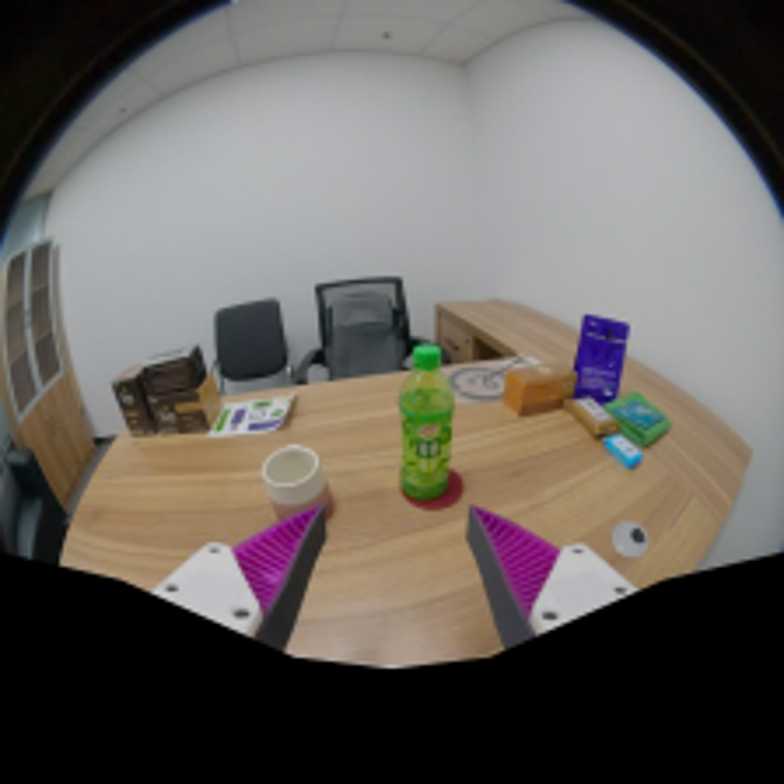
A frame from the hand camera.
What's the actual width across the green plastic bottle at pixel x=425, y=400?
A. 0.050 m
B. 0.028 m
A
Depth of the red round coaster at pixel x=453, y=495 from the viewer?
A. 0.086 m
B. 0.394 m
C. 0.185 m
B
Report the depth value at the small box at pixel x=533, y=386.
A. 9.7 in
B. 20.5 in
B
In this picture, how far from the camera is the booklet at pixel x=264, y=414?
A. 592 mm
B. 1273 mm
A
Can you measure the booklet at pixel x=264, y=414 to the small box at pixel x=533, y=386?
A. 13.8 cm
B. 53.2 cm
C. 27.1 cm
B
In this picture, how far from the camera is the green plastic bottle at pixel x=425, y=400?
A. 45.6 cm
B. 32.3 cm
B
